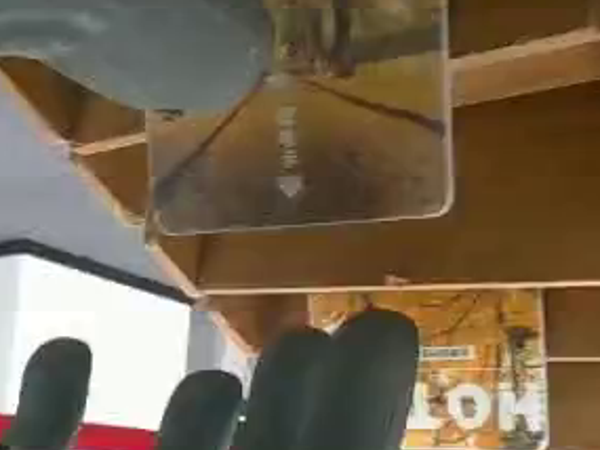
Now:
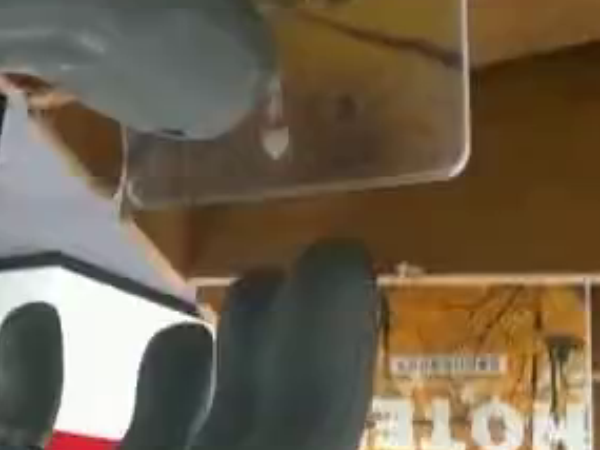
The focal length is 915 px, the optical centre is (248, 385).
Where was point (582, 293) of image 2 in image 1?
[535, 294]
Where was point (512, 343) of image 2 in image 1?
[479, 335]
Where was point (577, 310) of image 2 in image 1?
[532, 307]
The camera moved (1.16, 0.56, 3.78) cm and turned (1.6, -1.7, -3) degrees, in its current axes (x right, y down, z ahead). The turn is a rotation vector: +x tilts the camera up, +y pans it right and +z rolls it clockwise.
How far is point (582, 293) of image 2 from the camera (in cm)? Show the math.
Same point in image 1: (535, 294)
Lens distortion: small
With the camera's turn undone = (535, 294) rotated by (-1.6, 1.7, 3) degrees = (568, 335)
Disparity in y = 335 - 293 = 42 px
Pixels from centre = 335 - 385 = -50 px
Depth = (focal length · move down - pixels from centre · move ahead) / disparity = (915 · 0.56 - (-50) · 3.78) / 42 = (512.4 - (-189)) / 42 = 701.4 / 42 = 16.7 cm
